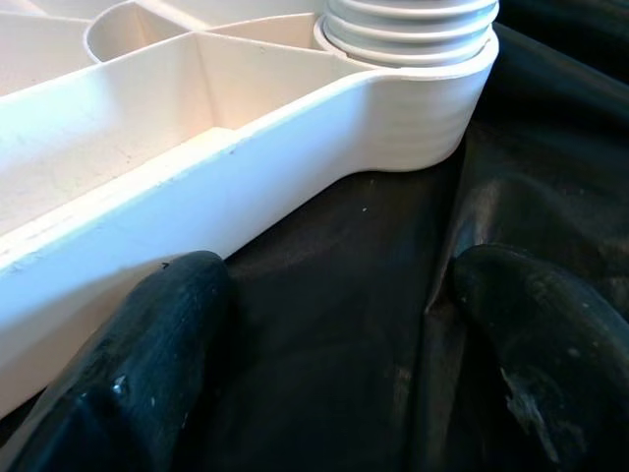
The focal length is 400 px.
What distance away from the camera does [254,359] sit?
0.089 metres

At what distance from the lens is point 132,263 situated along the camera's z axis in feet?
0.277

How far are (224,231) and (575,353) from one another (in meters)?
0.078

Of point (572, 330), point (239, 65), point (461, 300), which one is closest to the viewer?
point (572, 330)

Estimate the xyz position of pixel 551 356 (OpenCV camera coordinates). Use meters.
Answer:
(0.039, 0.021, 0.064)

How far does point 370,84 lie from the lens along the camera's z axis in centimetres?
10.3

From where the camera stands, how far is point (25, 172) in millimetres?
118

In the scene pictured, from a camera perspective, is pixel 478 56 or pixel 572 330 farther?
pixel 478 56

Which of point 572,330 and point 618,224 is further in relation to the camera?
point 618,224

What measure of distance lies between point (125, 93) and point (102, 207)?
74mm

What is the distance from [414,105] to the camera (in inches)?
4.32

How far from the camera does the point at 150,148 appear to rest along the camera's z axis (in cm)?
14.5

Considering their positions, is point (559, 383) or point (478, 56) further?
point (478, 56)

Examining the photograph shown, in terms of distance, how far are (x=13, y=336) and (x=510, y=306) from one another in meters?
0.093

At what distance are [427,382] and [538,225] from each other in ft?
0.194

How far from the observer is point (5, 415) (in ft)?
0.260

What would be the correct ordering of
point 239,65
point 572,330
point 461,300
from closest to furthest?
point 572,330
point 461,300
point 239,65

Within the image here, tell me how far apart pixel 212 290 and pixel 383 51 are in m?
0.077

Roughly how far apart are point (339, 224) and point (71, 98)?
3.57 inches

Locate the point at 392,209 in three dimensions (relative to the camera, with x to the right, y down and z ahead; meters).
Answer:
(0.025, -0.007, 0.127)

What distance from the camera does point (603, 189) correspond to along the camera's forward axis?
0.121m

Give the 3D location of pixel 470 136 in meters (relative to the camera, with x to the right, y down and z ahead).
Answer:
(0.056, -0.034, 0.143)

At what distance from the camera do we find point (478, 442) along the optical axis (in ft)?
0.247
